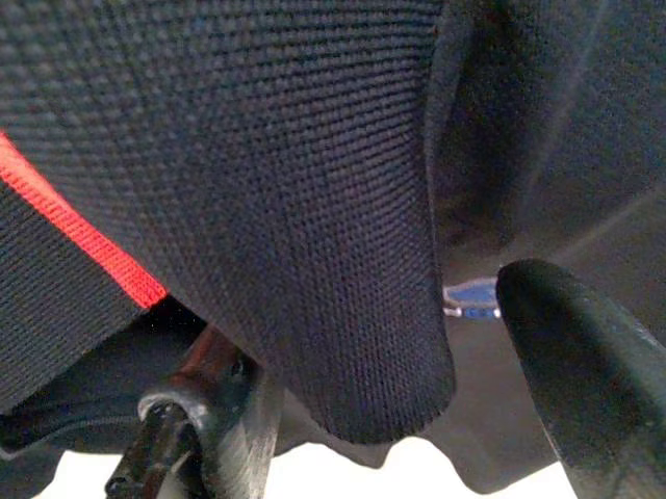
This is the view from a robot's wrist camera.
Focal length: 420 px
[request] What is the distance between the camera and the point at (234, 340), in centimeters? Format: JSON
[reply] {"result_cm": 6.3}
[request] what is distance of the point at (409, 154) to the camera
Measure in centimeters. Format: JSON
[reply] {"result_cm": 6.4}
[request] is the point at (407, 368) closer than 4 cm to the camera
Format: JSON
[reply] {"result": false}
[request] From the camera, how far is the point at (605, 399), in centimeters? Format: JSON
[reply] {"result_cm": 6.1}
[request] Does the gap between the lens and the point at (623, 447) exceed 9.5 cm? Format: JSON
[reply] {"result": false}
